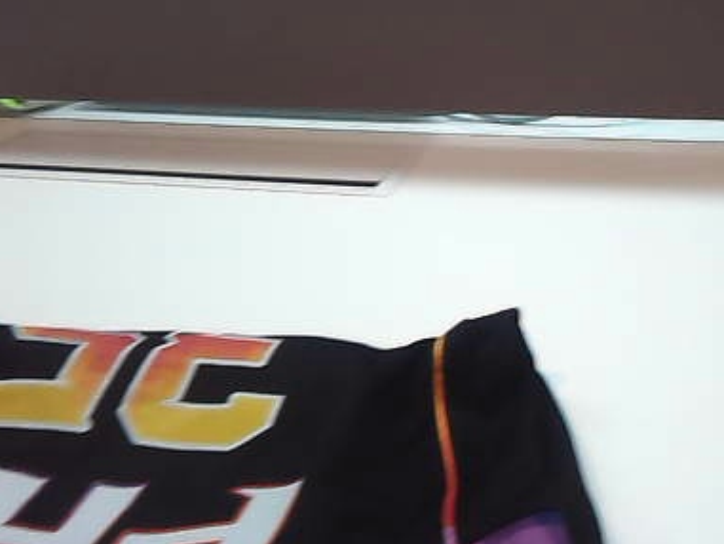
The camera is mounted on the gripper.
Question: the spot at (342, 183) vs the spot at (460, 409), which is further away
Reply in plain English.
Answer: The spot at (342, 183) is further.

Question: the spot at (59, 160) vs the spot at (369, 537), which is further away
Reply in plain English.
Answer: The spot at (59, 160) is further.

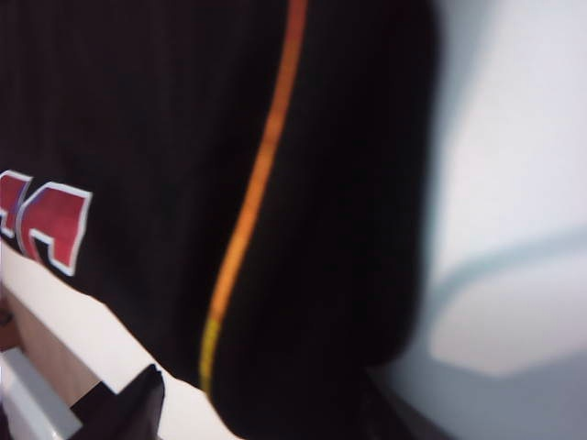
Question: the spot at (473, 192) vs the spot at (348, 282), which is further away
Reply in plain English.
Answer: The spot at (348, 282) is further.

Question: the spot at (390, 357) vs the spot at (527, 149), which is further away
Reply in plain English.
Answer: The spot at (390, 357) is further.

